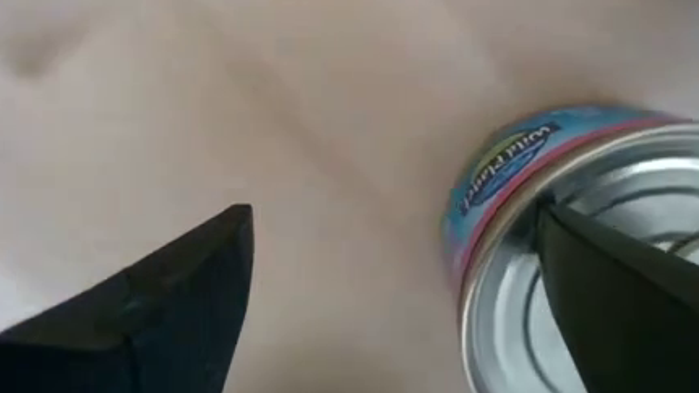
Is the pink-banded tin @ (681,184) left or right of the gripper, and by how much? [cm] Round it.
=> 6 centimeters right, more or less.
